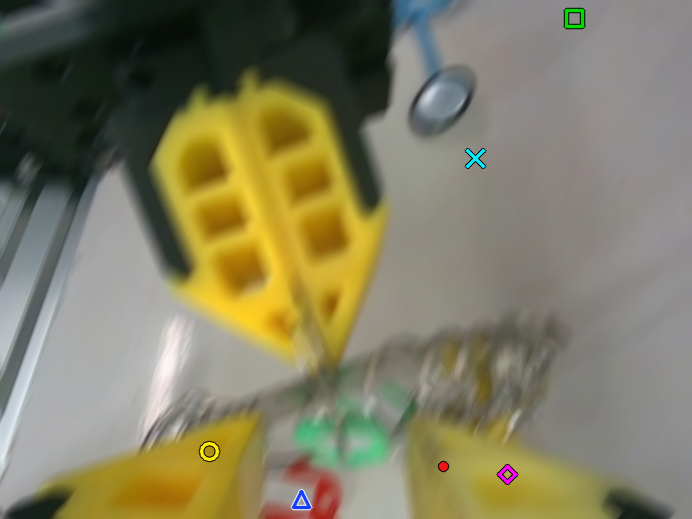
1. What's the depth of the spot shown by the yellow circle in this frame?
About 0.075 meters from the camera.
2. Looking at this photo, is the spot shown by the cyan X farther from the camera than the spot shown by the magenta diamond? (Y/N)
Y
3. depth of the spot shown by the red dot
Approximately 0.071 meters.
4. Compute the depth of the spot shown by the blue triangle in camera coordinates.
The depth is 0.227 meters.
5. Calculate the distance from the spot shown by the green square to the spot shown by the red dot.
0.428 meters
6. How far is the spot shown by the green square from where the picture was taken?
Roughly 0.398 meters.
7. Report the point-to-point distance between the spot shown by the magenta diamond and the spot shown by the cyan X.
Roughly 0.280 meters.
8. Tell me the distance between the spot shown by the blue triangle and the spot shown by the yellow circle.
Close to 0.172 meters.
